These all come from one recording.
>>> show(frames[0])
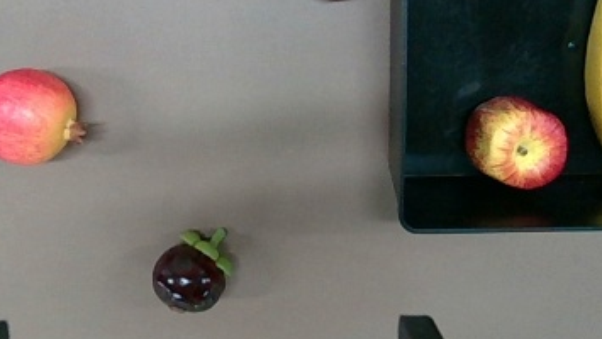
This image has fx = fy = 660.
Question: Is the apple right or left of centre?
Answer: Right.

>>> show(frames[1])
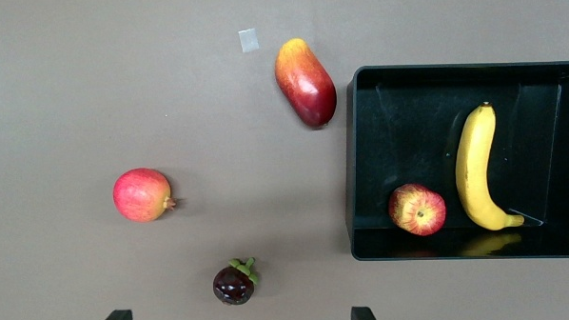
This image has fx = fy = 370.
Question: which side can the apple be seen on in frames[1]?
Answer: Right.

